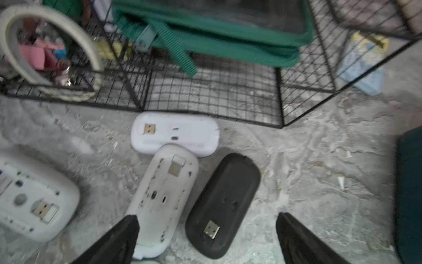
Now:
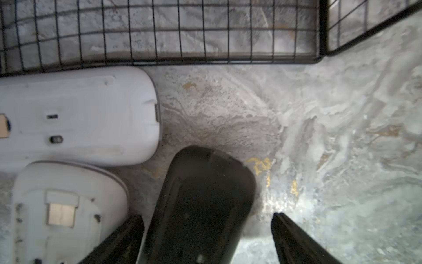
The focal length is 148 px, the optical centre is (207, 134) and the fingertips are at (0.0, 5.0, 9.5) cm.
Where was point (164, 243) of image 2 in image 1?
[218, 192]
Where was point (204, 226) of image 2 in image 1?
[237, 185]
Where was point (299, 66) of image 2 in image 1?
[274, 129]
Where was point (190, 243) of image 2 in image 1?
[230, 194]
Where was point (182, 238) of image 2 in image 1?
[227, 191]
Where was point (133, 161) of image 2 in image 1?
[205, 153]
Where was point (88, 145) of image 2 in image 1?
[189, 142]
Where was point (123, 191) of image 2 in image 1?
[198, 167]
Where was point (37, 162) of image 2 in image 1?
[168, 144]
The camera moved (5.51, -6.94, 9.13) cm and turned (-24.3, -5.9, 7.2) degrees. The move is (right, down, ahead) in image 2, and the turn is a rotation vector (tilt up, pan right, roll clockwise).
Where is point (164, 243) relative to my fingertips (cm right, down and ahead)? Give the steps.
Same point in image 1: (218, 192)
Lens distortion: small
Corrected for the turn = (218, 192) rotated by (24.3, 5.9, -7.2) degrees = (235, 124)
Disparity in y = 124 − 243 = -119 px
Pixels from centre = 124 − 134 = -10 px
Depth = (focal length × move down − pixels from centre × move ahead) ÷ disparity = (148 × (-6.94) − (-10) × 9.13) ÷ (-119) = (-1027.12 − (-91.3)) ÷ (-119) = -935.82 ÷ (-119) = 7.9 cm
Right of the camera ≈ -2.3 cm
Down from the camera ≈ 5.4 cm
From the fingertips = (right, down, depth) − fingertips = (-2.3, 5.4, 7.9) − (0.0, 5.0, 9.5) = (-2.3, 0.4, -1.6) cm
Would closing now pinch that exact spot? maybe
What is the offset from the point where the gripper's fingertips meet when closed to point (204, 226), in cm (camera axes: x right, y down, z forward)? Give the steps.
Same point in image 1: (237, 185)
Lens distortion: small
Corrected for the turn = (237, 185) rotated by (24.3, 5.9, -7.2) degrees = (254, 116)
Disparity in y = 116 − 226 = -110 px
Pixels from centre = 116 − 134 = -18 px
Depth = (focal length × move down − pixels from centre × move ahead) ÷ disparity = (148 × (-6.94) − (-18) × 9.13) ÷ (-110) = (-1027.12 − (-164.34)) ÷ (-110) = -862.78 ÷ (-110) = 7.8 cm
Right of the camera ≈ -0.2 cm
Down from the camera ≈ 4.5 cm
From the fingertips = (right, down, depth) − fingertips = (-0.2, 4.5, 7.8) − (0.0, 5.0, 9.5) = (-0.2, -0.5, -1.7) cm
Would closing now pinch that exact spot? maybe
